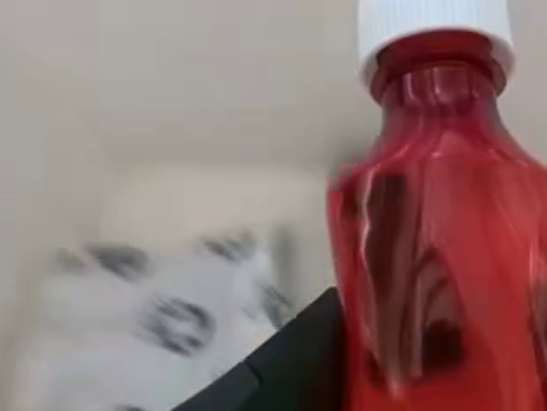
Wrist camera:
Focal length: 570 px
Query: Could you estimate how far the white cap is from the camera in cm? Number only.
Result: 8.4
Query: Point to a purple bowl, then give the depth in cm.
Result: Not visible
